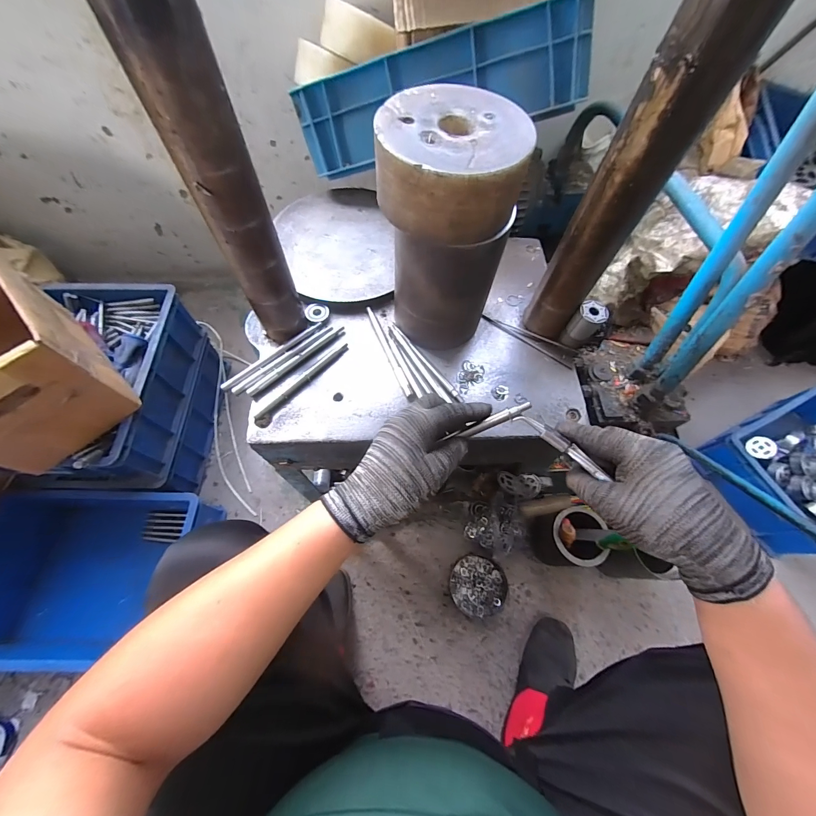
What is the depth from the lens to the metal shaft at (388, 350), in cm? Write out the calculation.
Opposite edges: (367, 307), (411, 400)
Real size across the line of sight ≈ 15.0 cm
Size in the image = sqrt((411 - 367)^2 + (400 - 307)^2) = 103 px
Focal length ≈ 350 px
Distance = focal length * real size / size in the image = 350 * 15.0 / 103 = 51.0 cm
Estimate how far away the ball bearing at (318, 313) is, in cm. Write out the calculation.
Opposite edges: (304, 313), (330, 313)
Real size across the line of sight ≈ 3.9 cm
Size in the image = 330 - 304 = 26 px
Distance = focal length * real size / size in the image = 350 * 3.9 / 26 = 52.5 cm
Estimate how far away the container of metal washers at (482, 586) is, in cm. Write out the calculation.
Opposite edges: (479, 555), (479, 619)
Real size across the line of sight ≈ 14.3 cm
Size in the image = 619 - 555 = 64 px
Distance = focal length * real size / size in the image = 350 * 14.3 / 64 = 78.2 cm
